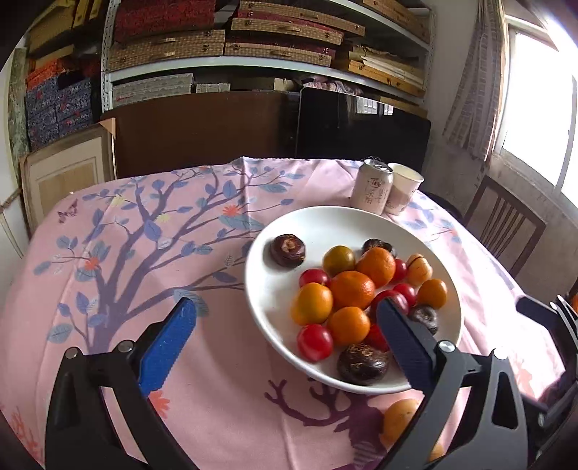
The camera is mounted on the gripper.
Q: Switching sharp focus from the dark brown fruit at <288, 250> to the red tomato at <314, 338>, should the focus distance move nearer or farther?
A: Nearer
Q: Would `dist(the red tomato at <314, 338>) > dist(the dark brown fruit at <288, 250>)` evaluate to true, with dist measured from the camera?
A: No
